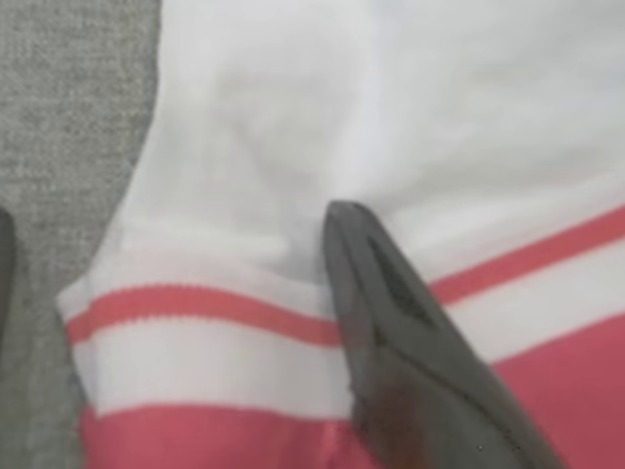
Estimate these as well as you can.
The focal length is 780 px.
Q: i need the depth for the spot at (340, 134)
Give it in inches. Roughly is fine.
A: It's 4 in away.
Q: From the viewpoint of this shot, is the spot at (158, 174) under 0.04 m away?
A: no
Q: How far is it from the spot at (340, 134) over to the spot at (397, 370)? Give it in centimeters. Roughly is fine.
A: It's about 4 cm.
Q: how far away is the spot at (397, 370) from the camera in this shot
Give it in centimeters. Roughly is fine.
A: Around 8 cm.
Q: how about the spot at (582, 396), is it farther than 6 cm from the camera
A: yes
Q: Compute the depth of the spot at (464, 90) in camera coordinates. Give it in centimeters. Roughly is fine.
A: The camera is 11 cm from the spot at (464, 90).
